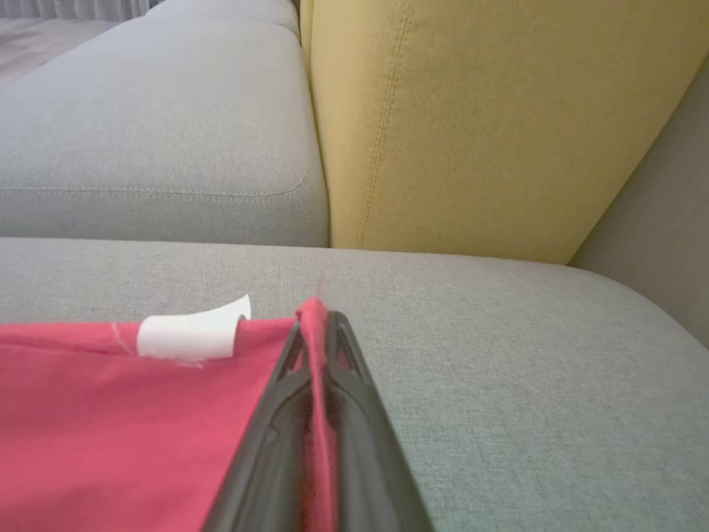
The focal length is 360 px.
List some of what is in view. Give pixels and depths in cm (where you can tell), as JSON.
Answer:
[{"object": "white tag", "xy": [191, 336]}, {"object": "yellow backrest", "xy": [470, 111], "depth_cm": 34.2}]

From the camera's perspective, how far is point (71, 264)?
0.804ft

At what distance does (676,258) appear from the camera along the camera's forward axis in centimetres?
39.8

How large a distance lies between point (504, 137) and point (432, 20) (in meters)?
0.121

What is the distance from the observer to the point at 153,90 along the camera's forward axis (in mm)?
558

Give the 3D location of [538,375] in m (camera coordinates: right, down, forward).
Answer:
(0.115, 0.069, 0.236)

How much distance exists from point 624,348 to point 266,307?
0.262 metres

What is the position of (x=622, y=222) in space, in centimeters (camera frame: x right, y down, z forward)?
(30.9, -4.9, 45.2)

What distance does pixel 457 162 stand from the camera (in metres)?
0.371

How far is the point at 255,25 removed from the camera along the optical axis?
1165 mm

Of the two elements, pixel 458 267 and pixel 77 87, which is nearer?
pixel 458 267

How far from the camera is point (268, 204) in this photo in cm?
44.8

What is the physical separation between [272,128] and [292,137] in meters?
0.034

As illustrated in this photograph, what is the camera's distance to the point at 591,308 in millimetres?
318

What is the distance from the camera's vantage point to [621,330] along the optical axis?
0.299 metres

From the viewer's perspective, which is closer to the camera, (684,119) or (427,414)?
(427,414)

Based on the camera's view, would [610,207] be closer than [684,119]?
No

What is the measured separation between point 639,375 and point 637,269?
0.227 m
